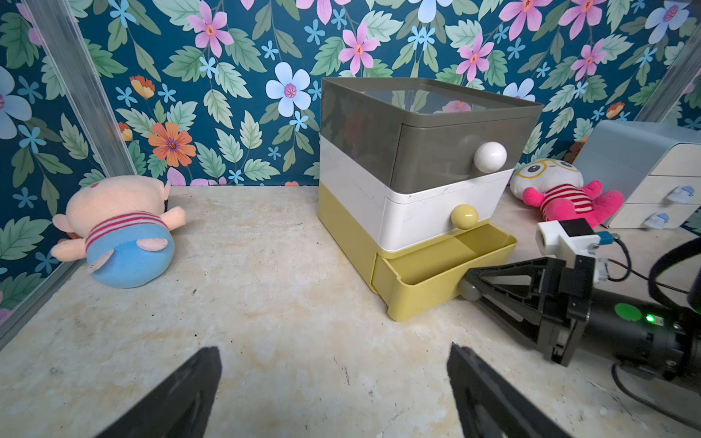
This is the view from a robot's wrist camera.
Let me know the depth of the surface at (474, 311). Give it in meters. 0.318
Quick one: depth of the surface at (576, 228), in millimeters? 268
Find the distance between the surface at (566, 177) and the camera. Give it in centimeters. 47.5
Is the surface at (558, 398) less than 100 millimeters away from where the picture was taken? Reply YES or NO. NO
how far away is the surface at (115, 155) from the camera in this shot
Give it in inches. 19.1
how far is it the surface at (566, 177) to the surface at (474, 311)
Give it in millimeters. 364
